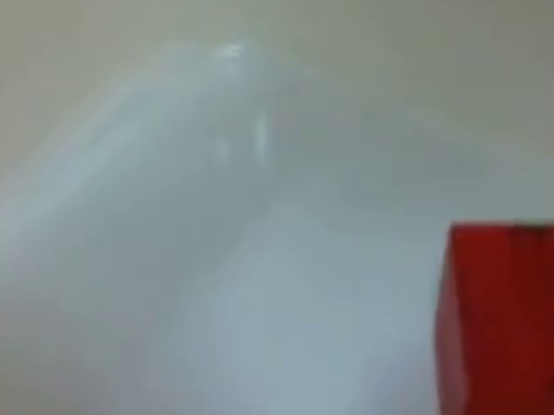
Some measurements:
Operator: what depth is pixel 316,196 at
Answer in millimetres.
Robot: 350mm
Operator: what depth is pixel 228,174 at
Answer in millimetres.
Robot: 356mm
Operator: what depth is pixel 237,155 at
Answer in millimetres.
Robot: 361mm
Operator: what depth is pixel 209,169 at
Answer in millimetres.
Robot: 358mm
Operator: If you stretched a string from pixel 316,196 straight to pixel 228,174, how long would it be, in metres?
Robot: 0.028m
